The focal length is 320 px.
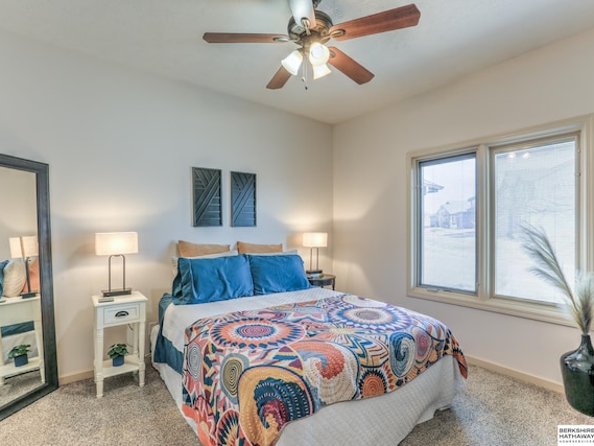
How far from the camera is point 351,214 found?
14.5 ft

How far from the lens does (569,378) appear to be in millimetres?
2234

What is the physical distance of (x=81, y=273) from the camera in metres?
2.85

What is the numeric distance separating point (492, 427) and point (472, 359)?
1099 mm

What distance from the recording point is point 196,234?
347 cm

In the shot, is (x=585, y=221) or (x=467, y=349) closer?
(x=585, y=221)

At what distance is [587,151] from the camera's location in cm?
244

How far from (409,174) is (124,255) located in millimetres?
3106

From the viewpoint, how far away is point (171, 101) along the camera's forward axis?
10.9 feet

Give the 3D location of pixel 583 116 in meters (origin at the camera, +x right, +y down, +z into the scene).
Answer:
(2.22, -0.83, 2.44)

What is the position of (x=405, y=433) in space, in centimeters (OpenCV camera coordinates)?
(66, 129, 194)

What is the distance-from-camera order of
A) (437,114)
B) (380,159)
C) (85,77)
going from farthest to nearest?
(380,159) → (437,114) → (85,77)

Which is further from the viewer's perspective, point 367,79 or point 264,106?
point 264,106

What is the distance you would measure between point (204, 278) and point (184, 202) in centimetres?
98

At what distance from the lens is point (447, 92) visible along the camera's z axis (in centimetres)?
332

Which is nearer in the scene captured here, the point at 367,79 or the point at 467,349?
the point at 367,79

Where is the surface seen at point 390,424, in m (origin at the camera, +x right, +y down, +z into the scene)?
(0.54, 1.16, 1.84)

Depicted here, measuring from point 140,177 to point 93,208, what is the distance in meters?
0.50

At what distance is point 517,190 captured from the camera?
2.94 metres

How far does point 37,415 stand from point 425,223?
12.6 feet

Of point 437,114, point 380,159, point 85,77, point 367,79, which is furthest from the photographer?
point 380,159

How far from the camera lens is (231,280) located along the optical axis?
293 cm

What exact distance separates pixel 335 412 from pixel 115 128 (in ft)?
9.72
